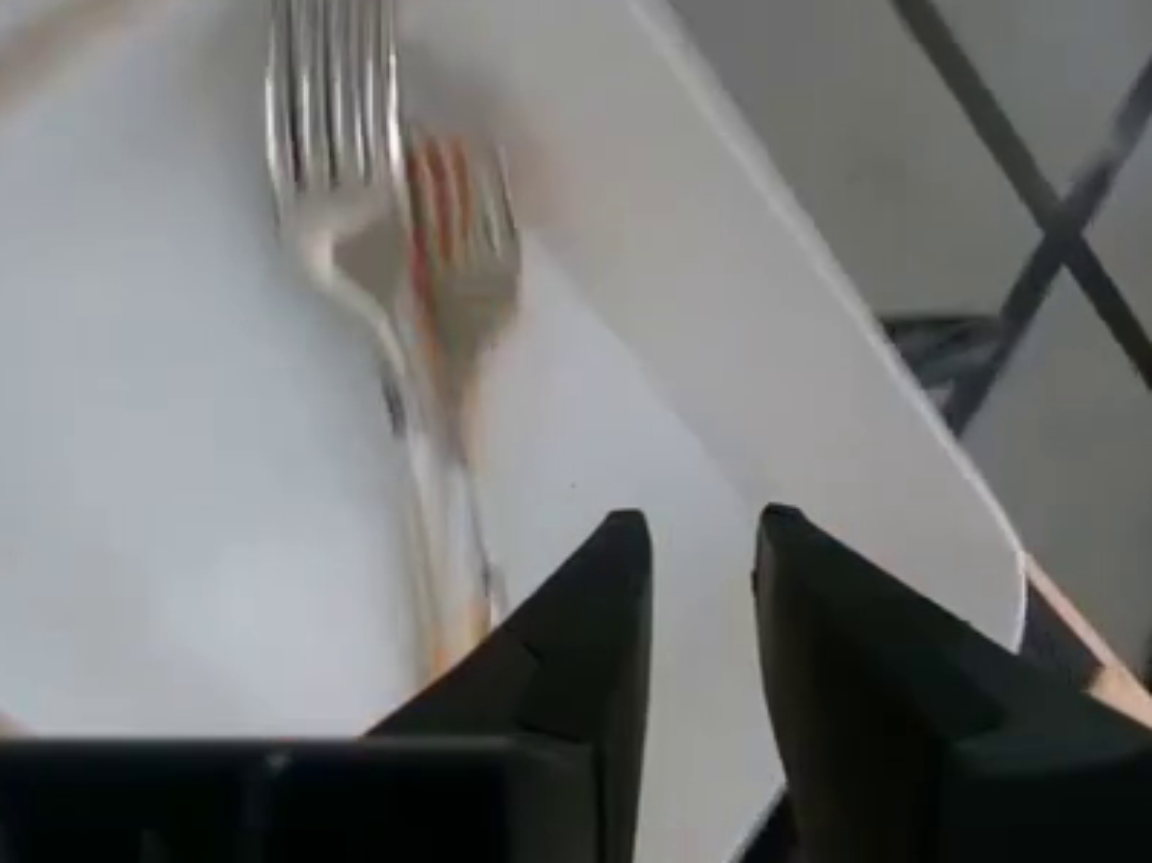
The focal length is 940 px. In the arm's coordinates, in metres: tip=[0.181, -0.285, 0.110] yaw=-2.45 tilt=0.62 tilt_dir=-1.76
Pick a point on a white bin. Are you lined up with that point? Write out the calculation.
White bin: pixel (47, 422)
Where the gripper would land if lowered vertically: (435, 477)
Error right in the image ≈ -0.072 m
Error up in the image ≈ 0.012 m
Image right, in the arm's axes = (cos(yaw), sin(yaw)) = (cos(-2.45), sin(-2.45)) = (-0.770, -0.638)
Image up, in the arm's axes = (-sin(yaw), cos(yaw)) = (0.638, -0.770)
Move = error right · image right + error up · image up = -0.072 · (-0.770, -0.638) + 0.012 · (0.638, -0.770) = (0.063, 0.037) m
New position = tip + move = (0.181, -0.285) + (0.063, 0.037) = (0.244, -0.248) m
Distance to move = √(0.063² + 0.037²) = 0.073 m
Lined up (within 0.02 m)? 0.073 ≥ 0.02, so no
